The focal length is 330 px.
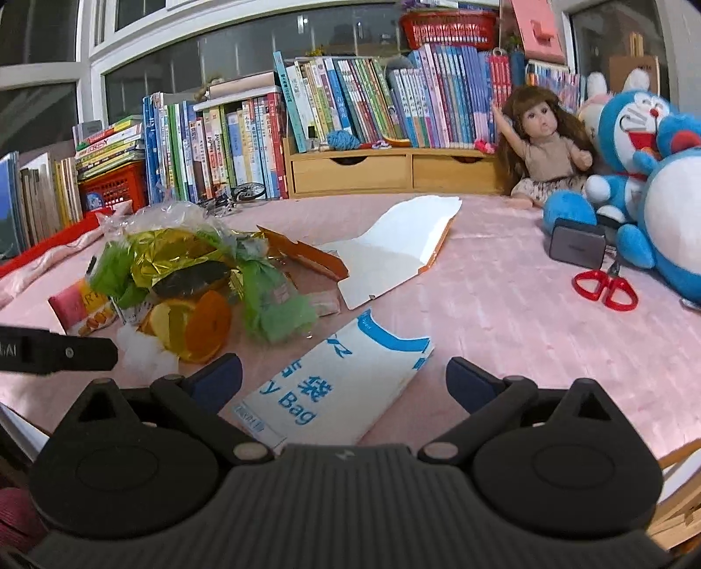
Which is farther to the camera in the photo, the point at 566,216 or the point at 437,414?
the point at 566,216

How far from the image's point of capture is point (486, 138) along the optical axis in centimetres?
61.6

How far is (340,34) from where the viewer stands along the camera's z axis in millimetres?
741

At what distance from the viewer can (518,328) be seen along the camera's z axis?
21.4 centimetres

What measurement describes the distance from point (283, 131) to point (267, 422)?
0.624 metres

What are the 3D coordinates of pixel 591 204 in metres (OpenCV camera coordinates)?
(0.343, -0.107, 0.357)

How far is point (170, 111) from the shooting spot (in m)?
0.605

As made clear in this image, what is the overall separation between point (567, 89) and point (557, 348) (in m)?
0.599

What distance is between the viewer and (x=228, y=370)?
11.5 centimetres

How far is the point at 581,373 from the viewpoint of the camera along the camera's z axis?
163mm

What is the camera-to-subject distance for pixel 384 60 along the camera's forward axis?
1.912 ft

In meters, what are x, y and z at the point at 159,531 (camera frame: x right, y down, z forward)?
(-0.029, 0.038, 0.032)

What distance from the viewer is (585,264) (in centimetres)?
29.2

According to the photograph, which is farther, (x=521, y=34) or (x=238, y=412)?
(x=521, y=34)

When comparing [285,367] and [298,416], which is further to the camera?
[285,367]

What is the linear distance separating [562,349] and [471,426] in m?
0.171

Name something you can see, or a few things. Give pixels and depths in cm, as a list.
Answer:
- white-and-blue paper bag [338, 377]: 18.7 cm

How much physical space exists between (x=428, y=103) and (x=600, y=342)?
1.867ft
